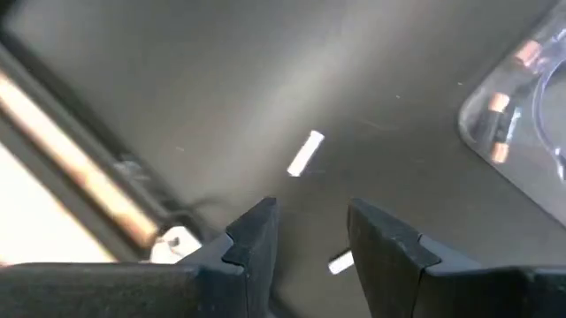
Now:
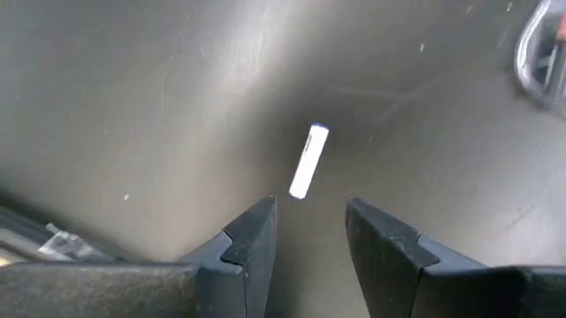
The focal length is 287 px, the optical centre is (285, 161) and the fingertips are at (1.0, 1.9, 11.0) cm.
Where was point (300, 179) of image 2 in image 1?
[298, 163]
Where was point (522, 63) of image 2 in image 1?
[464, 122]
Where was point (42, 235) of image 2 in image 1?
[118, 158]
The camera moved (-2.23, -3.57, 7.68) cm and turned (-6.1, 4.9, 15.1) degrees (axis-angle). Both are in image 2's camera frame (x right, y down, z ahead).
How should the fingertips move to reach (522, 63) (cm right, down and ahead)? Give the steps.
Same point in image 1: (464, 122)
Lens distortion: small
Without the rotation = (464, 122) rotated by (6.1, -4.9, -15.1) degrees = (417, 51)
Parallax in x = 417 - 522 = -105 px
Pixels from centre = 417 - 285 = 132 px
Depth = (focal length × move right - pixels from centre × move ahead) / parallax = (287 × (-2.23) - 132 × 7.68) / (-105) = (-640.01 - 1013.76) / (-105) = -1653.77 / (-105) = 15.8 cm
Right of the camera = (x - centre x) × depth / focal length = (522 - 285) × 15.8 / 287 = 13.0 cm
Down from the camera = (y - centre y) × depth / focal length = (63 - 161) × 15.8 / 287 = -5.4 cm
Offset = (right, down, depth) - fingertips = (13.0, -5.4, 15.8) - (1.0, 1.9, 11.0) = (12.0, -7.3, 4.8) cm
Between the fingers? no
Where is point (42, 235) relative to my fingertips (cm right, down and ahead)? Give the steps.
Same point in image 1: (118, 158)
Lens distortion: small
Without the rotation = (118, 158) rotated by (6.1, -4.9, -15.1) degrees = (85, 176)
Parallax in y = 176 - 235 = -59 px
Pixels from centre = 176 - 161 = 15 px
Depth = (focal length × move down - pixels from centre × move ahead) / parallax = (287 × (-3.57) - 15 × 7.68) / (-59) = (-1024.59 - 115.2) / (-59) = -1139.79 / (-59) = 19.3 cm
Right of the camera ≈ -16.5 cm
Down from the camera ≈ 5.1 cm
Offset = (right, down, depth) - fingertips = (-16.5, 5.1, 19.3) - (1.0, 1.9, 11.0) = (-17.5, 3.2, 8.3) cm
Between the fingers? no
